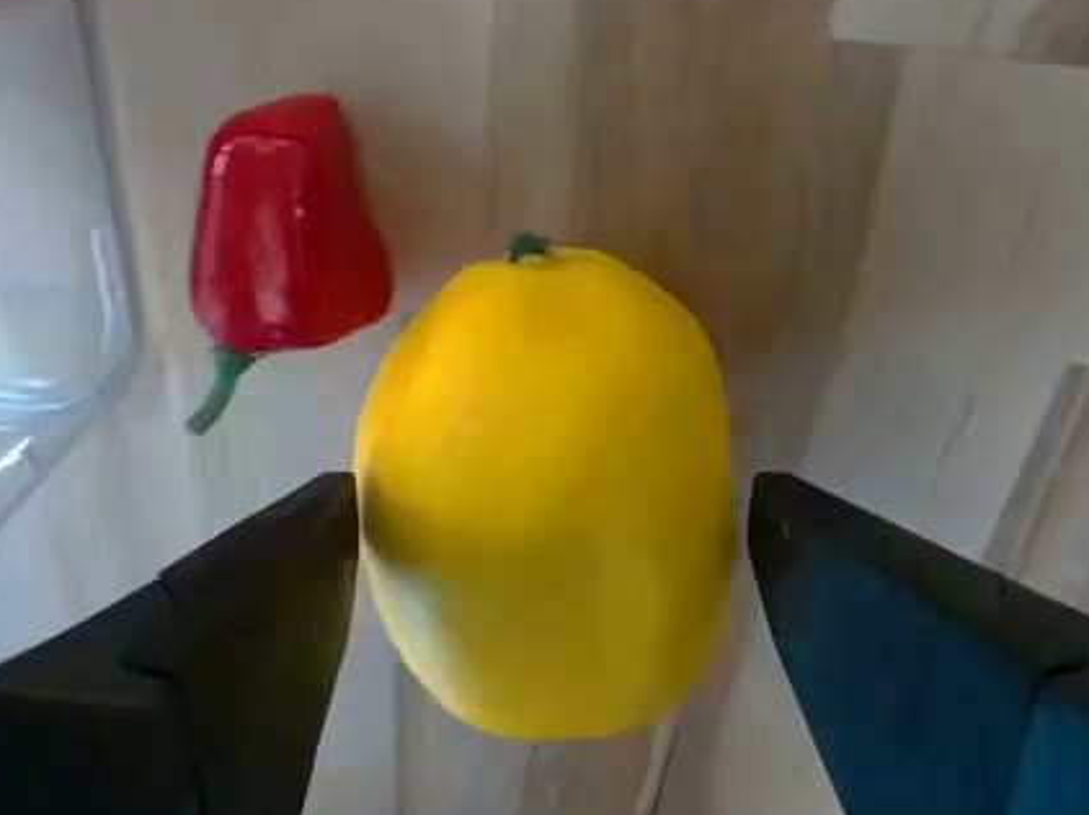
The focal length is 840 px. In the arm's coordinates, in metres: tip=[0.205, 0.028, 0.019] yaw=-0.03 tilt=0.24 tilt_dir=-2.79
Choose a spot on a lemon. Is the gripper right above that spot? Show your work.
Lemon: at (545, 493)
Where the gripper would land: (565, 516)
Offset right in the picture ~ 0.000 m
Offset up in the picture ~ 0.012 m
Picture right, in the arm's axes = (cos(yaw), sin(yaw)) = (cos(-0.03), sin(-0.03)) = (1.000, -0.030)
Picture up, in the arm's axes = (-sin(yaw), cos(yaw)) = (0.030, 1.000)
Move = offset right * picture right + offset up * picture up = 0.000 * (1.000, -0.030) + 0.012 * (0.030, 1.000) = (0.000, 0.012) m
New position = tip + move = (0.205, 0.028) + (0.000, 0.012) = (0.205, 0.040) m
Length of the move = sqrt(0.000**2 + 0.012**2) = 0.012 m
Lined up (within 0.02 m)? 0.012 < 0.02, so yes
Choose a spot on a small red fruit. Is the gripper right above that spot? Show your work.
Small red fruit: at (285, 228)
Where the gripper would land: (565, 516)
Offset right in the picture ~ -0.039 m
Offset up in the picture ~ 0.034 m
Picture right, in the arm's axes = (cos(yaw), sin(yaw)) = (cos(-0.03), sin(-0.03)) = (1.000, -0.030)
Picture up, in the arm's axes = (-sin(yaw), cos(yaw)) = (0.030, 1.000)
Move = offset right * picture right + offset up * picture up = -0.039 * (1.000, -0.030) + 0.034 * (0.030, 1.000) = (-0.038, 0.035) m
New position = tip + move = (0.205, 0.028) + (-0.038, 0.035) = (0.167, 0.063) m
Length of the move = sqrt((-0.038)**2 + 0.035**2) = 0.052 m
Lined up (within 0.02 m)? 0.052 >= 0.02, so no
